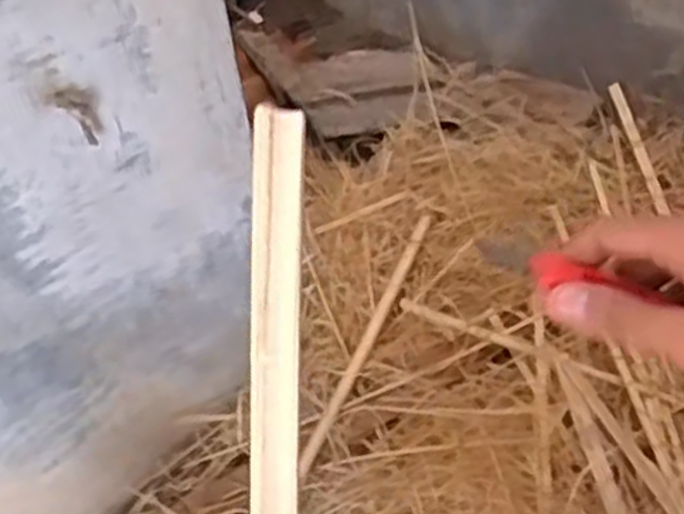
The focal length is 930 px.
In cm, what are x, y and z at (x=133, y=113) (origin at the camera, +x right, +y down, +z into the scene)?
(-18.0, -12.2, 82.1)

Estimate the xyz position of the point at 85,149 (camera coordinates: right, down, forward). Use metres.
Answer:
(-0.216, -0.090, 0.798)

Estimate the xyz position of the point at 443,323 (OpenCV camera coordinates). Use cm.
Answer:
(12.7, 8.4, 116.3)

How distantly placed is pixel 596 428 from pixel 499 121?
0.526 metres

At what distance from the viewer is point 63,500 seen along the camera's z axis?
95.2 cm

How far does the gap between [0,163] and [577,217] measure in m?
0.822

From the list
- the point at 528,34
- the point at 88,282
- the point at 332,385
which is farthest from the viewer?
the point at 528,34

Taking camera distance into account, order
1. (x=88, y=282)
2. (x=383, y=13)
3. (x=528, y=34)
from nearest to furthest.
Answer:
(x=88, y=282), (x=528, y=34), (x=383, y=13)

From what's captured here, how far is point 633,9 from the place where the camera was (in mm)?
1361

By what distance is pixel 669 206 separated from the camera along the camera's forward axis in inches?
50.53

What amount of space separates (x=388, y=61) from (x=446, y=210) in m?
0.426

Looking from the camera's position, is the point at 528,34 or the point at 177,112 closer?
the point at 177,112

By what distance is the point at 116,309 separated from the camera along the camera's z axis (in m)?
0.906

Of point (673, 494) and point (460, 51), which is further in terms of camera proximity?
point (460, 51)

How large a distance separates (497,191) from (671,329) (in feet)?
2.934

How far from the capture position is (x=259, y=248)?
15.46 inches

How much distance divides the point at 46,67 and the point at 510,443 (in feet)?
2.034

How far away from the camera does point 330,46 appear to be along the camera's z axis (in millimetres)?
1830

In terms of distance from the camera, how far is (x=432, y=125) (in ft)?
4.342

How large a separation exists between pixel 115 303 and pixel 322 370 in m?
0.299

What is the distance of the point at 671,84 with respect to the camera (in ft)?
4.508

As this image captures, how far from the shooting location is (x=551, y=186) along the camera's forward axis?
1.268 metres

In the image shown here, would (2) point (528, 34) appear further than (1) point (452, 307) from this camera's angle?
Yes
